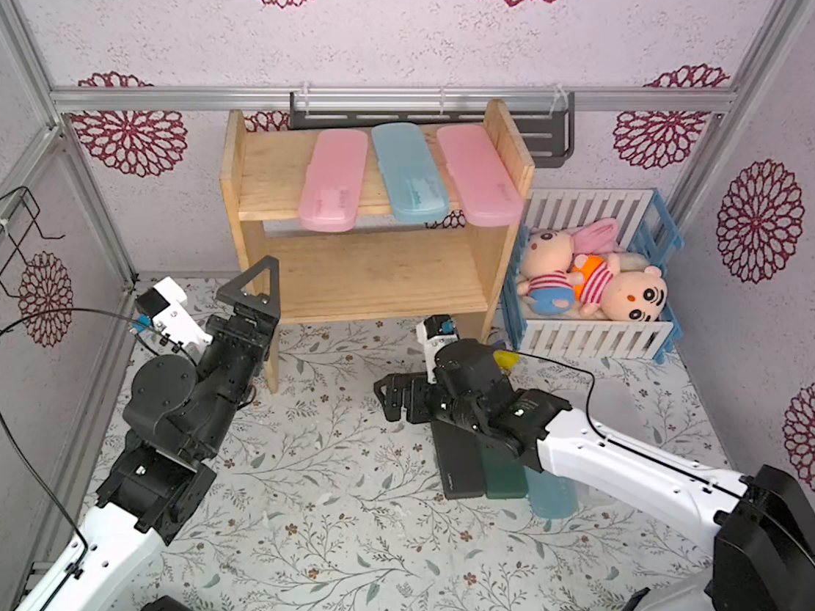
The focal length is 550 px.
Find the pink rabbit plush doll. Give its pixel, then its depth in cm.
(548, 286), 107.0 cm
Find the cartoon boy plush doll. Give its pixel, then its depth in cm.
(604, 291), 105.1 cm
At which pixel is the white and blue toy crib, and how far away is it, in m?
(649, 237), 1.154 m
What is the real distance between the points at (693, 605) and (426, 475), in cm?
45.3
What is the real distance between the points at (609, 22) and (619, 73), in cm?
9.8
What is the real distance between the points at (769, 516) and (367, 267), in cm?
64.8
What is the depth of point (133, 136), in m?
1.018
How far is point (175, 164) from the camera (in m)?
1.069
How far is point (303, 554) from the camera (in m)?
0.855
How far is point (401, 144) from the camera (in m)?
0.791
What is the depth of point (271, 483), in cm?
92.7
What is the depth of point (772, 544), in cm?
42.6
